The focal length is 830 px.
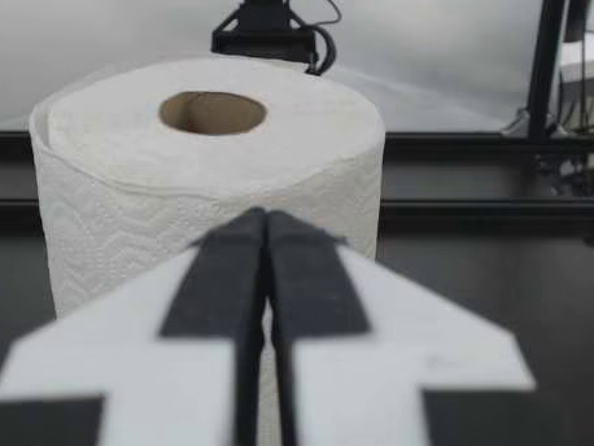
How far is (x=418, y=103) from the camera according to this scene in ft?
3.198

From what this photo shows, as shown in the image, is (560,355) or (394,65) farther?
(394,65)

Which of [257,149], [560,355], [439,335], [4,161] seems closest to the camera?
[439,335]

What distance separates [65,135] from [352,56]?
689mm

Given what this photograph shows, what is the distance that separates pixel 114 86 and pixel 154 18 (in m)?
0.580

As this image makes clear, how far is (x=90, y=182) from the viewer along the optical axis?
0.278 metres

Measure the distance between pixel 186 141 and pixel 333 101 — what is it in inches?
2.88

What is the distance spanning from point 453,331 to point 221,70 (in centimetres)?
31.6

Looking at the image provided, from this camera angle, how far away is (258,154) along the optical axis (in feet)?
0.966

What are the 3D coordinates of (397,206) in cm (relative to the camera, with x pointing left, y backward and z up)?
(-9.2, -76.5, 1.5)

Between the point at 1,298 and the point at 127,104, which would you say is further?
the point at 1,298

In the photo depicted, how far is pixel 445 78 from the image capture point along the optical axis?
3.141ft

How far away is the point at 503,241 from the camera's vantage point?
730 millimetres

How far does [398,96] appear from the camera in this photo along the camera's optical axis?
0.975 m

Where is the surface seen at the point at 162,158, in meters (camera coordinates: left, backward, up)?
(0.047, -0.288, 0.022)

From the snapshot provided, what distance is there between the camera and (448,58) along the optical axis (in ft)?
3.101

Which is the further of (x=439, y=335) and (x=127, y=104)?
(x=127, y=104)

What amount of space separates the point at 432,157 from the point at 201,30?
0.291m

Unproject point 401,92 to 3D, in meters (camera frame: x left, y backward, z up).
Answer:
(-0.123, -0.973, 0.154)

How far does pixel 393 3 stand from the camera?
36.28 inches

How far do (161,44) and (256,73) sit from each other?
57.6 cm

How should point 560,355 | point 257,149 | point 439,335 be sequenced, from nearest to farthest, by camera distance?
point 439,335 < point 257,149 < point 560,355

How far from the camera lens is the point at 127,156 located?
290 mm
